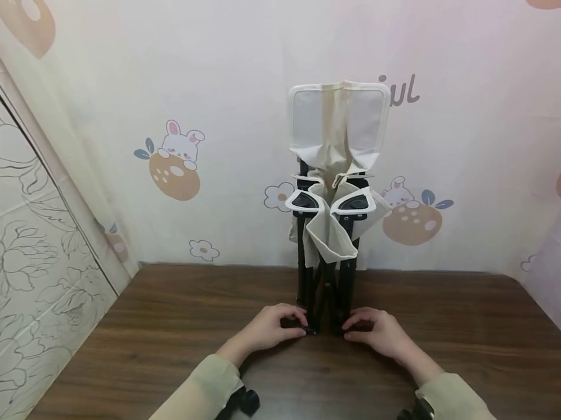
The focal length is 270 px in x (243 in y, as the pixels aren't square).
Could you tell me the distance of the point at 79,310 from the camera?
1.846 feet

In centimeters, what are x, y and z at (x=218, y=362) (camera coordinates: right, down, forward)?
(-10.6, 28.7, 46.3)

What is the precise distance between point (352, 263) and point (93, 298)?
56.3 cm

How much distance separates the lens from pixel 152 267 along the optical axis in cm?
79.4

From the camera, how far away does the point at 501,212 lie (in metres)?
0.594

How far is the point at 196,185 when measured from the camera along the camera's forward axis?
624 mm

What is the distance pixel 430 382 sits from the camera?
1.394ft

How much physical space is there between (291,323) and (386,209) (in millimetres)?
335

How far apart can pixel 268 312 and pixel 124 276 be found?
43.1 cm

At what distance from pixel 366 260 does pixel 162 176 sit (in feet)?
1.834

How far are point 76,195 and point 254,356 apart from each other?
508mm

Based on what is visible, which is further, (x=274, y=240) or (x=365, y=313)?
(x=274, y=240)

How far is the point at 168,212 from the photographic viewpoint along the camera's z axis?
0.694 m

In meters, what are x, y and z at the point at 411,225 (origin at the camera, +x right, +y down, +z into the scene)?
(0.313, 0.041, 0.647)

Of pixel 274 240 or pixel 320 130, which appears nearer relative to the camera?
pixel 320 130

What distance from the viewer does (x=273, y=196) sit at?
0.635 meters

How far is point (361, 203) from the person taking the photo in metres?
0.402

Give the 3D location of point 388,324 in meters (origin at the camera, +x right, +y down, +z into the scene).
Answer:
(0.204, 0.240, 0.512)

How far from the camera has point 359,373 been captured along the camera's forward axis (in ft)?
1.640

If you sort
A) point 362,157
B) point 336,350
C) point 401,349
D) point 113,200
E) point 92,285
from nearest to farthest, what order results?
point 362,157 → point 401,349 → point 336,350 → point 92,285 → point 113,200

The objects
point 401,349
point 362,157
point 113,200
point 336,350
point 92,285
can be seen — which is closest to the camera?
point 362,157

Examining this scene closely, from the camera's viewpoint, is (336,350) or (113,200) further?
(113,200)

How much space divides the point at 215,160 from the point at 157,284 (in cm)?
40.6
